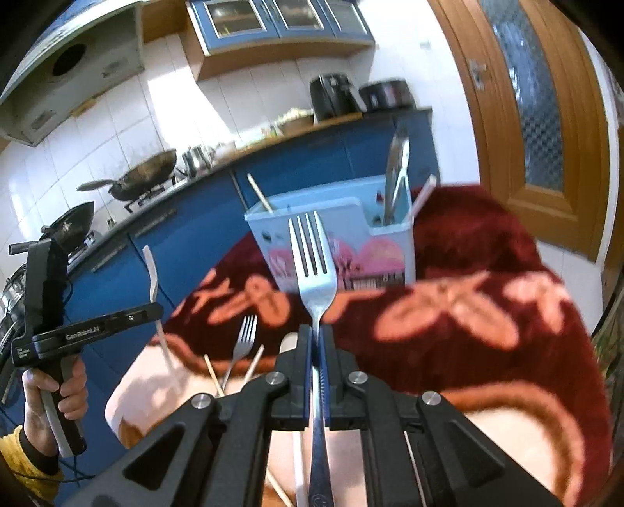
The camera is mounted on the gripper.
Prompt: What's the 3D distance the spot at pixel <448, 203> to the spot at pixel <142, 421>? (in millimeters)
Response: 572 millimeters

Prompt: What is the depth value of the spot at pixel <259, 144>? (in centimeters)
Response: 67.7 centimeters

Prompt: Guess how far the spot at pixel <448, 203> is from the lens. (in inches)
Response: 14.7 inches

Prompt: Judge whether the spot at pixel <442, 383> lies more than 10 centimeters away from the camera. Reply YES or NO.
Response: YES

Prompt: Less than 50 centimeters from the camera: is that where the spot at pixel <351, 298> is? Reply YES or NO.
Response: YES

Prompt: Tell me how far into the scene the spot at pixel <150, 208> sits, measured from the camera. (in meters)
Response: 0.568 meters

